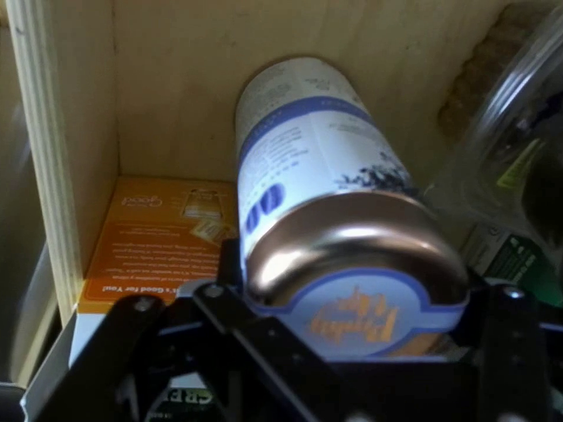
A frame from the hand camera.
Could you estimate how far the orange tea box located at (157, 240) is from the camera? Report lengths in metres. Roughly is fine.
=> 0.20 m.
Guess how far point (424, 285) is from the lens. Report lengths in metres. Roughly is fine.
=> 0.12 m.
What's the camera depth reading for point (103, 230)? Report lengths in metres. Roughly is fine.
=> 0.20 m.
